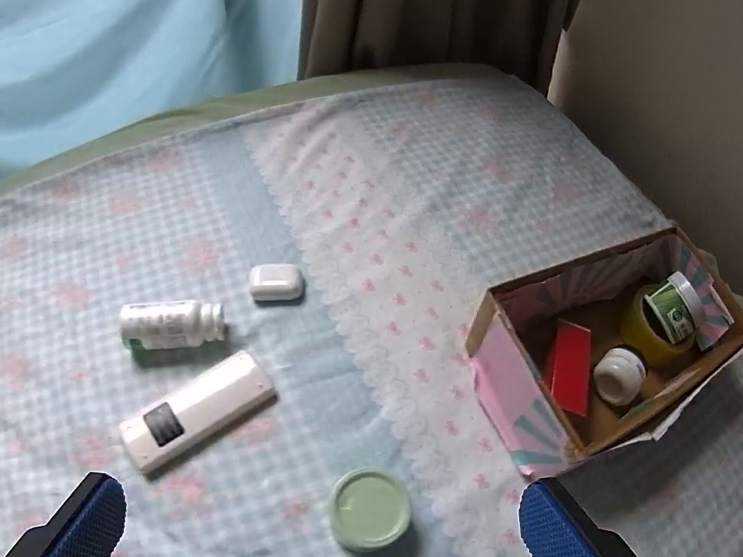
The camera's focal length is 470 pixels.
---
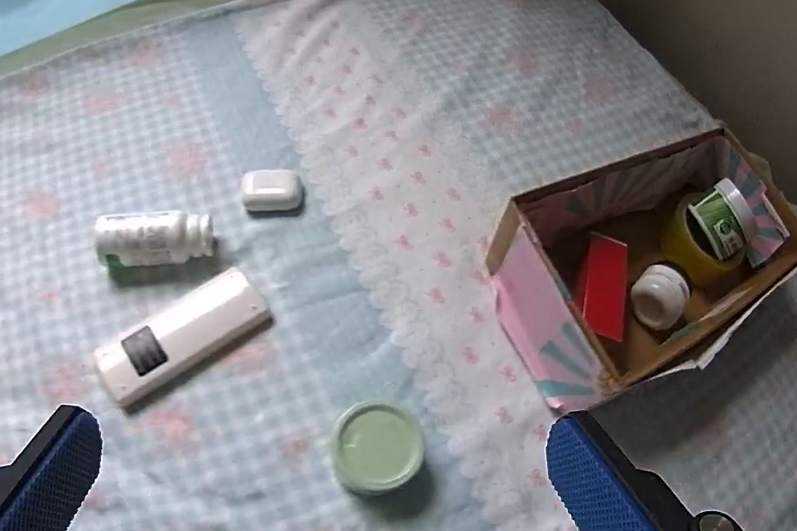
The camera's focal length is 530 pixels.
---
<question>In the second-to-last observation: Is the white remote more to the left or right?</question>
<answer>left</answer>
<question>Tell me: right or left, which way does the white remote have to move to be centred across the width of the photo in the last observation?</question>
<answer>right</answer>
